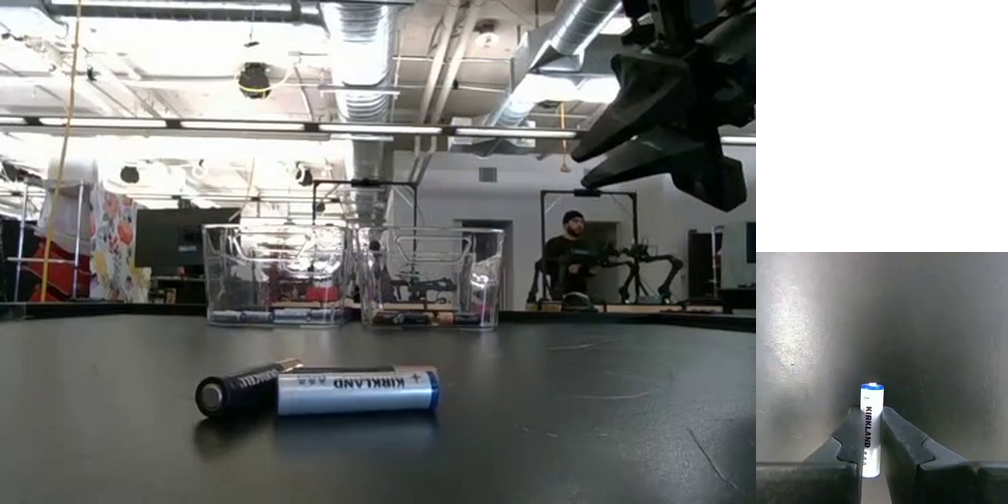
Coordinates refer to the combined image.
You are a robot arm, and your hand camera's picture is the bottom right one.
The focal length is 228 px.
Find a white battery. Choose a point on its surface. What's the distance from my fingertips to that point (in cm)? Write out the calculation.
Where the fingertips would meet: at (870, 419), depth ≈ 11.0 cm
White battery: at (872, 402), depth ≈ 8.5 cm
Forward = object depth - fingertip depth = 8.5 - 11.0 = -2.5 cm
Right of the fingertips ≈ -0.2 cm
Down from the fingertips ≈ -1.1 cm
Total distance = sqrt(forward^2 + right^2 + down^2) = sqrt((-2.5)^2 + (-0.2)^2 + (-1.1)^2) = 2.7 cm
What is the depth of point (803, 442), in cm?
10.6
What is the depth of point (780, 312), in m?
0.098
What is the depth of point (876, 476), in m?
0.098
